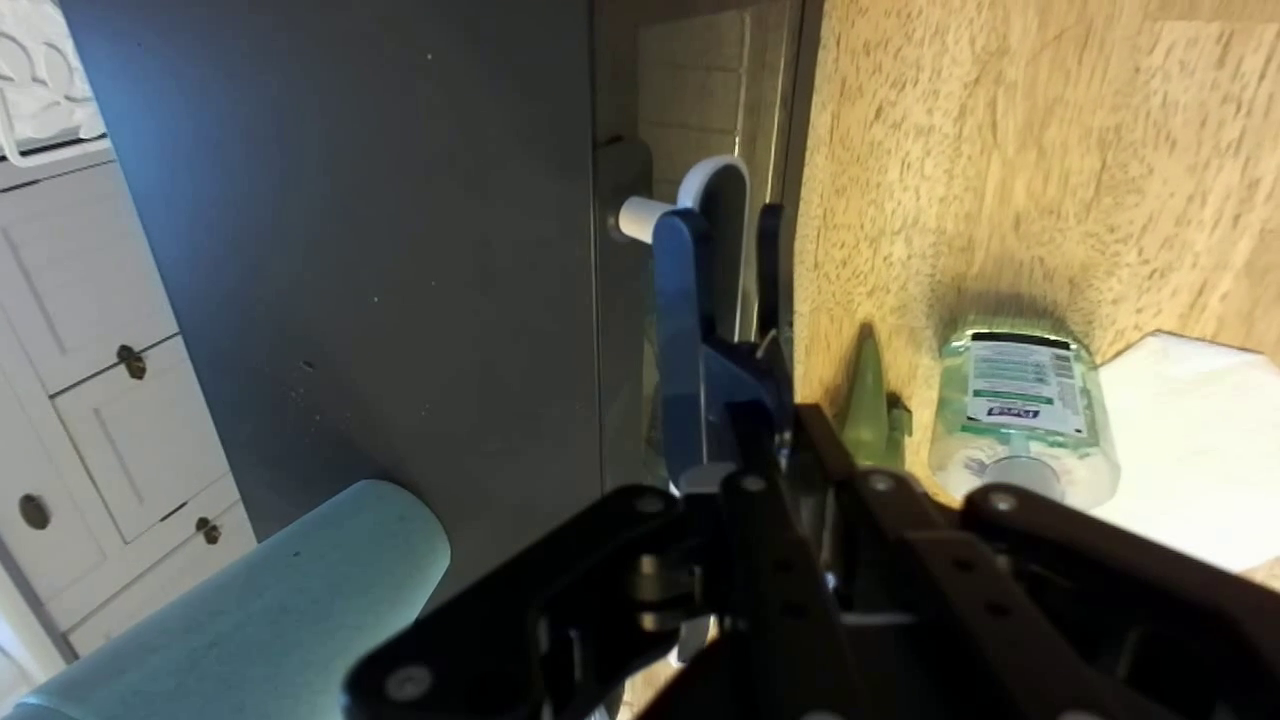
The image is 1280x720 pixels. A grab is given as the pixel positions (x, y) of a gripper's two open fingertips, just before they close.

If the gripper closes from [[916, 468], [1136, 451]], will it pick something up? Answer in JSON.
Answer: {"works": true}

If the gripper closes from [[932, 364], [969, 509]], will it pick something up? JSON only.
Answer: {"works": true}

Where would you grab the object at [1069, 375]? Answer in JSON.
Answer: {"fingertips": [[912, 452], [1136, 444]]}

